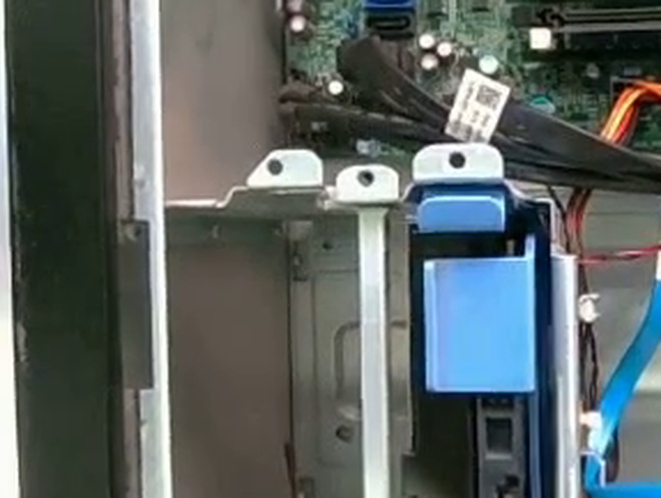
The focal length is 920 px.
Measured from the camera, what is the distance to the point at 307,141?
12.77 inches

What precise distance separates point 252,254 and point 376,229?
12.7cm

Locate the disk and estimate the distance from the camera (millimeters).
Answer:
(461, 323), 175 millimeters

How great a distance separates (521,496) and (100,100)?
11.1 cm

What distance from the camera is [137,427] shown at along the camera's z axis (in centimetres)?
18.1

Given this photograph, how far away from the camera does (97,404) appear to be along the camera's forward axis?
6.95 inches

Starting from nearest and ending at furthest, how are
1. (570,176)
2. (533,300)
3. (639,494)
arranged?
(533,300)
(639,494)
(570,176)

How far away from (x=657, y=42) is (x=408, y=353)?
0.527 ft

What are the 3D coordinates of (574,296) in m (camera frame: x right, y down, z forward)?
(0.050, 0.010, 0.183)

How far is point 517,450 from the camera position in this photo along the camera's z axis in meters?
0.179

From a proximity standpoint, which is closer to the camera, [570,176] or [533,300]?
[533,300]

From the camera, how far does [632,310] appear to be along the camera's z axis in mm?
319

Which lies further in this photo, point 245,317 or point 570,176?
point 245,317

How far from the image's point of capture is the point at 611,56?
0.985 ft

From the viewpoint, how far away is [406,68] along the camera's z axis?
30.3cm

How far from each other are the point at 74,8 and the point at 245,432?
0.154m

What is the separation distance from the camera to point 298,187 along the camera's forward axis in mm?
188

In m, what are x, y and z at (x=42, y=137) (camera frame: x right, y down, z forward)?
(-0.052, -0.020, 0.178)
